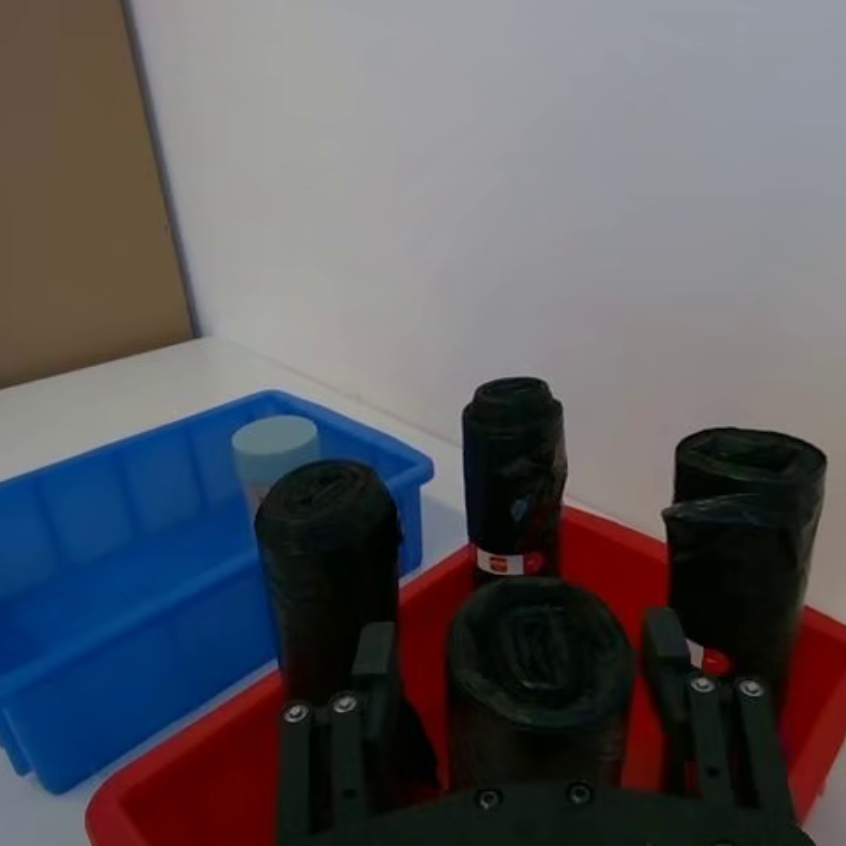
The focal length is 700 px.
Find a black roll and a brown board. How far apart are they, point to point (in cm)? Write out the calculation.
Black roll: pixel (538, 653), depth ~ 15.2 cm
Brown board: pixel (60, 274), depth ~ 70.5 cm
Gap across the image ~ 50.4 cm
Depth gap = 70.5 - 15.2 = 55.3 cm
Total distance = sqrt(gap across the image**2 + depth gap**2) = sqrt(50.4**2 + 55.3**2) = 74.8 cm
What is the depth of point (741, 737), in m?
0.13
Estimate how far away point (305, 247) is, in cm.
62.2
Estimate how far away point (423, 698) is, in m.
0.32
